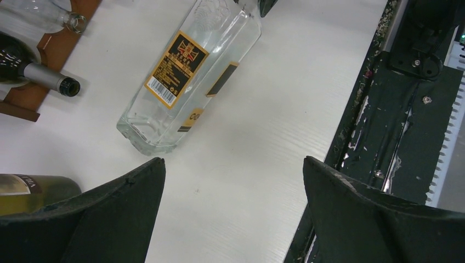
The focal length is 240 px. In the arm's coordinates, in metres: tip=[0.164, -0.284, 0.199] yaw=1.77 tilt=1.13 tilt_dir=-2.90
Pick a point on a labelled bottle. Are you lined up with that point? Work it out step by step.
Labelled bottle: pixel (29, 192)
Going straight down, the gripper lands at: (248, 177)
Offset right in the image ≈ -0.238 m
Offset up in the image ≈ -0.016 m
Image right, in the arm's axes = (cos(yaw), sin(yaw)) = (cos(1.77), sin(1.77)) = (-0.198, 0.980)
Image up, in the arm's axes = (-sin(yaw), cos(yaw)) = (-0.980, -0.198)
Move = offset right × image right + offset up × image up = -0.238 × (-0.198, 0.980) + (-0.016) × (-0.980, -0.198) = (0.063, -0.230) m
Goal = tip + move = (0.164, -0.284) + (0.063, -0.230) = (0.227, -0.514) m
Length of the move = √(0.063² + (-0.230)²) = 0.238 m
Lined up (within 0.02 m)? 0.238 ≥ 0.02, so no
